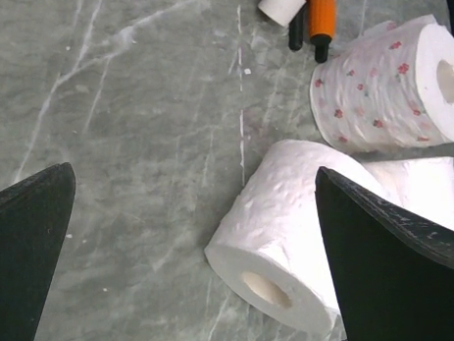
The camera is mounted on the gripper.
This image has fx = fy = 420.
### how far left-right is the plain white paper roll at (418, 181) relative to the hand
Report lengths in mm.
Maybe 176 millimetres right.

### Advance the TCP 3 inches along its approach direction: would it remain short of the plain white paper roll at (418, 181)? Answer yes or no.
Yes.

